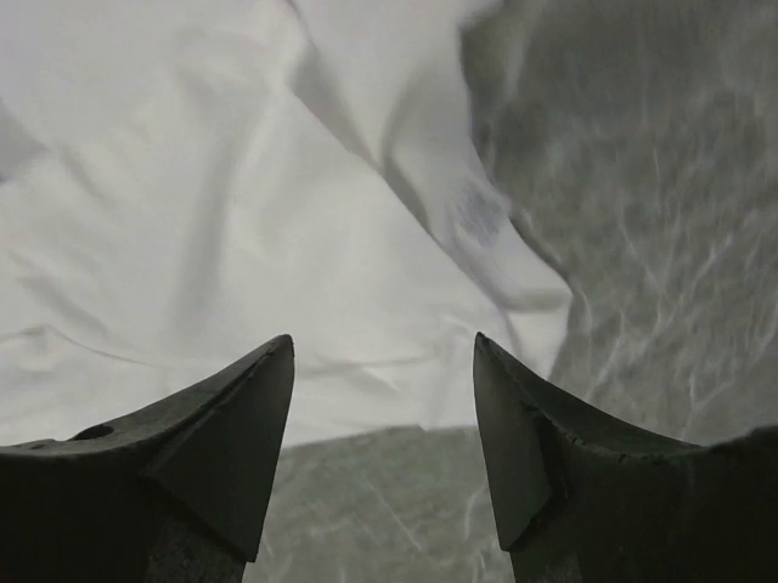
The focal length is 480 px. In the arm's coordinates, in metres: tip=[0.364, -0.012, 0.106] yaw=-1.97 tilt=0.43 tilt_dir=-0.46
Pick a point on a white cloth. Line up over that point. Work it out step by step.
White cloth: pixel (269, 201)
Where the gripper would land: (384, 243)
Error right in the image ≈ -0.053 m
Error up in the image ≈ 0.022 m
Image right, in the arm's axes = (cos(yaw), sin(yaw)) = (cos(-1.97), sin(-1.97)) = (-0.389, -0.921)
Image up, in the arm's axes = (-sin(yaw), cos(yaw)) = (0.921, -0.389)
Move = error right × image right + error up × image up = -0.053 × (-0.389, -0.921) + 0.022 × (0.921, -0.389) = (0.041, 0.040) m
New position = tip + move = (0.364, -0.012) + (0.041, 0.040) = (0.405, 0.028) m
Distance to move = √(0.041² + 0.040²) = 0.057 m
Lined up already (within 0.02 m)? 0.057 ≥ 0.02, so no
